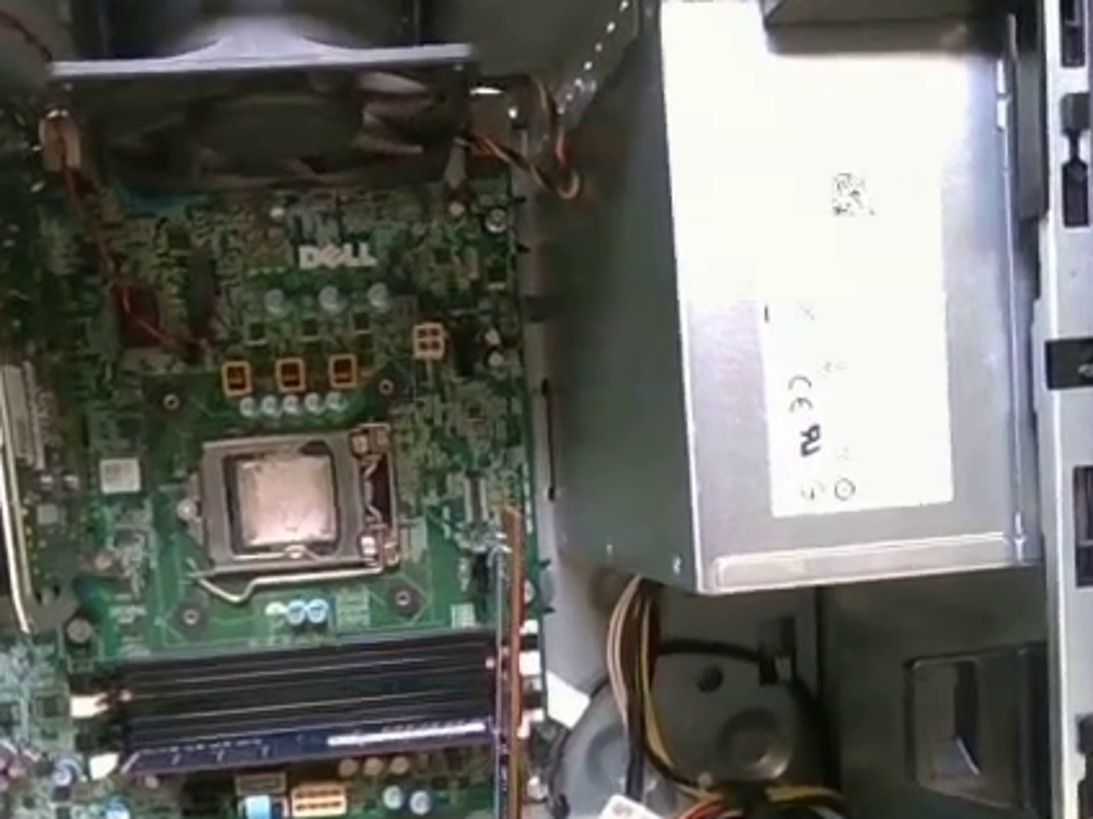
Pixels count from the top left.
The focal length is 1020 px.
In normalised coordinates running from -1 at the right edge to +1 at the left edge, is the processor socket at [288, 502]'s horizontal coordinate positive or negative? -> Positive
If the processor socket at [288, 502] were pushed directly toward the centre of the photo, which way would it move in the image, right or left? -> Right
